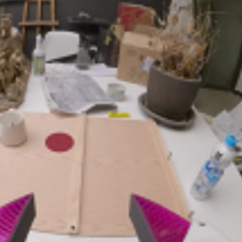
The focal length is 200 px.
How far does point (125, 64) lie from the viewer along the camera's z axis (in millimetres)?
1060

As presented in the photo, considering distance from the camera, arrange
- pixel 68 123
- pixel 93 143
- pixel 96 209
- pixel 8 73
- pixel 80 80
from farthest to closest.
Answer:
pixel 80 80
pixel 8 73
pixel 68 123
pixel 93 143
pixel 96 209

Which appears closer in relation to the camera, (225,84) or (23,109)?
(23,109)

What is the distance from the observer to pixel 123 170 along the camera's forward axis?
54.6 cm

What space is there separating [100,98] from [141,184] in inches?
17.62

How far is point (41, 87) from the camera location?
89.6 centimetres

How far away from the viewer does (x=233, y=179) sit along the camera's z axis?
59.2 cm

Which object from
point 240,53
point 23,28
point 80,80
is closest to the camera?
point 80,80

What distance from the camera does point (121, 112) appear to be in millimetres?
808

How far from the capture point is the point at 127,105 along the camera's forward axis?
87.7 cm

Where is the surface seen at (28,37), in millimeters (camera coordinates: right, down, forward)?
(-1220, -1164, 2313)

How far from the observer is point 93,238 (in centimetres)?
36.3

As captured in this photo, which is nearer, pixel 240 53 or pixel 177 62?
pixel 177 62

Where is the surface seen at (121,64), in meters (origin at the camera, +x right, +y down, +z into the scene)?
(0.007, -0.313, 1.069)

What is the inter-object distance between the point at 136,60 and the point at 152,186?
72.1cm

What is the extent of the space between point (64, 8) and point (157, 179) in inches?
97.88

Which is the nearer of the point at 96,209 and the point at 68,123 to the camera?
the point at 96,209

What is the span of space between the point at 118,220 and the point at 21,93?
633 mm

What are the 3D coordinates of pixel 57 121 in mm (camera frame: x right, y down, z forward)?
(-225, 0, 682)

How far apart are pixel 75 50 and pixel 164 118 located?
146.2cm

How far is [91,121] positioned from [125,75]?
473mm

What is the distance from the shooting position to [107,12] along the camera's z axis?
2.379 m

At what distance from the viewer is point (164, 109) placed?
2.545 ft
